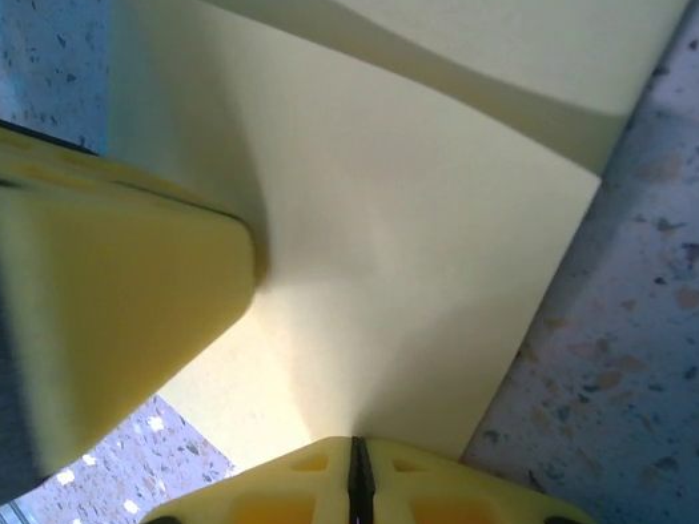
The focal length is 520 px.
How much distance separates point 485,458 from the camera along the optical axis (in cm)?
7.8

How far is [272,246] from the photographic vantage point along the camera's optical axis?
0.09m

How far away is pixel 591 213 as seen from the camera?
6.0cm

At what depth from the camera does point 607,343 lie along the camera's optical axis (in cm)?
6.3

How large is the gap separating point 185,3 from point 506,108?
60mm

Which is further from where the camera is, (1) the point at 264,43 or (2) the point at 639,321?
(1) the point at 264,43

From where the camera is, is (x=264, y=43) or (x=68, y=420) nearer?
(x=68, y=420)

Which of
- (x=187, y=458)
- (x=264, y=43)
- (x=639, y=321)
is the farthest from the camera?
(x=187, y=458)

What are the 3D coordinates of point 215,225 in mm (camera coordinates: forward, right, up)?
(77, -20, 5)

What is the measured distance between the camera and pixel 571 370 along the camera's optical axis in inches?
2.61

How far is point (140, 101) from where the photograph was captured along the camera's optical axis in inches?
4.07

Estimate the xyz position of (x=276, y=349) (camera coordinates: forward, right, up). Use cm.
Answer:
(9.8, -1.4, -1.6)

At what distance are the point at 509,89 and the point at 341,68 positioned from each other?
2.5cm

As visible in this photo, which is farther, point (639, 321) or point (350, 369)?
point (350, 369)

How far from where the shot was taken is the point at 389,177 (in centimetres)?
7.4

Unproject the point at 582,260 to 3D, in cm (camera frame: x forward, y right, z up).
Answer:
(6.2, 2.8, 0.0)

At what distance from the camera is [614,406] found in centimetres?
6.4

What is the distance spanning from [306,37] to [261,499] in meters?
0.07

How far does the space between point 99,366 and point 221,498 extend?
23mm

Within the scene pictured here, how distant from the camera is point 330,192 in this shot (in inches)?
3.18

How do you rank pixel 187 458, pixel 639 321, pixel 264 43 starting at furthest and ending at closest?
pixel 187 458 → pixel 264 43 → pixel 639 321

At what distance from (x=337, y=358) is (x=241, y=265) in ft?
0.07

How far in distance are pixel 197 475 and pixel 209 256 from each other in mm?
78
